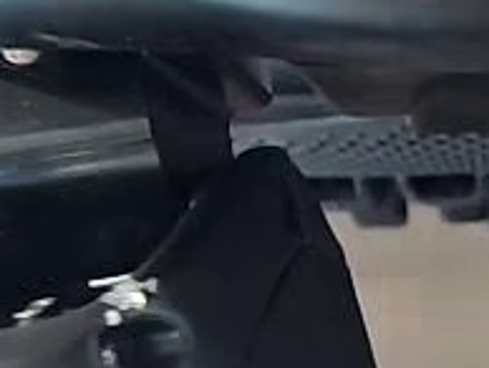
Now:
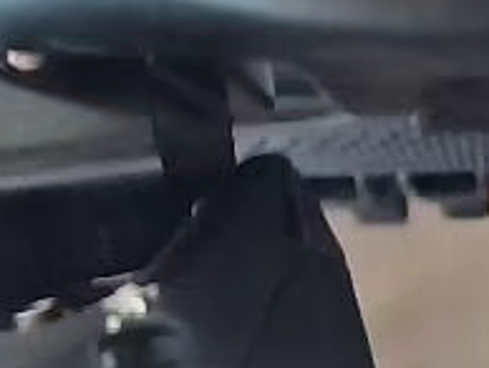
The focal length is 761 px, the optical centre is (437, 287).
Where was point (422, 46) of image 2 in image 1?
on the gripper
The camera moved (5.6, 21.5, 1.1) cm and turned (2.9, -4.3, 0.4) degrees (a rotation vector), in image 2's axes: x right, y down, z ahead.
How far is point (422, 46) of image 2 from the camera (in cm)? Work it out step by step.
Same point in image 1: it moves with the camera, so can't triangulate
Depth ≈ 5.5 cm
